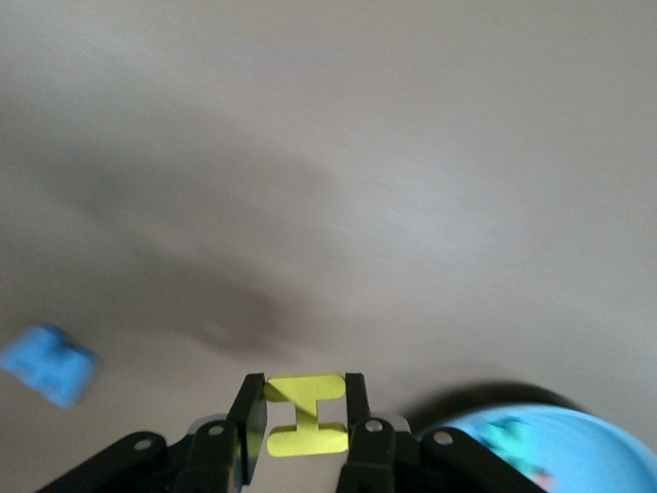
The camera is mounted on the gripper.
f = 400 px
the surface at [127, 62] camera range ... 19.8cm
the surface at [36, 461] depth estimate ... 22.1cm
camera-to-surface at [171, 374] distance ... 22.1cm
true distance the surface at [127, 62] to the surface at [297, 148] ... 9.4cm
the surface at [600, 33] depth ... 21.5cm
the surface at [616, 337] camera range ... 24.0cm
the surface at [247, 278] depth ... 21.7cm
